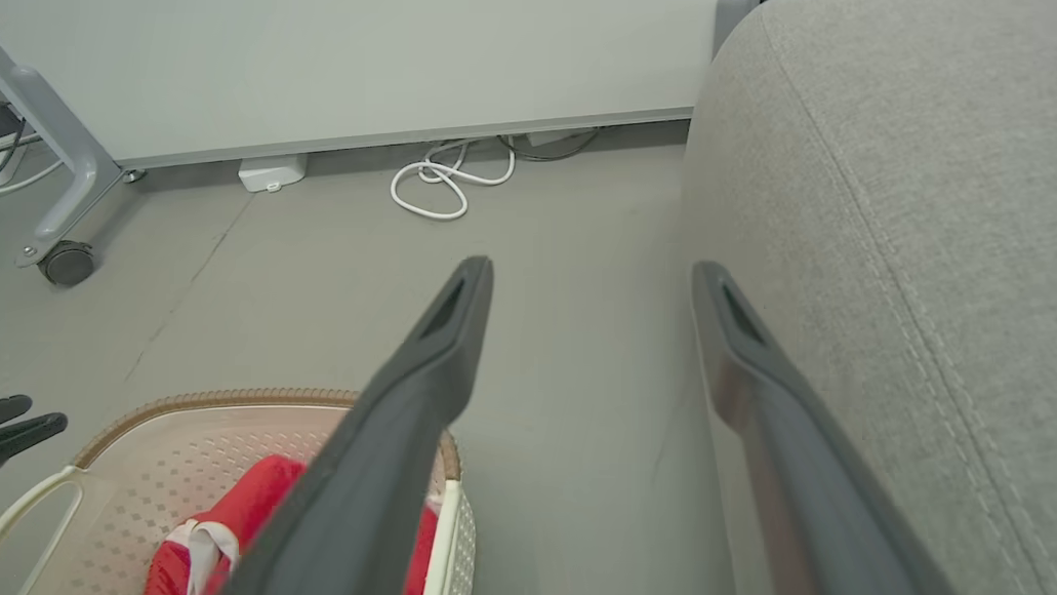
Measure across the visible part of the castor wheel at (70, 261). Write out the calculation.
True size ≈ 6.9 cm
Edges: (48, 282), (89, 245)
Size in pixels = √((89 − 48)² + (282 − 245)²) = 55 px
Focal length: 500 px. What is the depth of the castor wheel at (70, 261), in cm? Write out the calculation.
Distance from the camera = focal length × true size ÷ size in pixels = 500 × 6.9 ÷ 55 = 62.7 cm
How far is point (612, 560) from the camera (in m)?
0.411
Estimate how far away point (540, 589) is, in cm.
39.9
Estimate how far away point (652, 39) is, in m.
0.651
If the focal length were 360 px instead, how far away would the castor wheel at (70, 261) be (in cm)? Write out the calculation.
Distance from the camera = focal length × true size ÷ size in pixels = 360 × 6.9 ÷ 55 = 45.2 cm
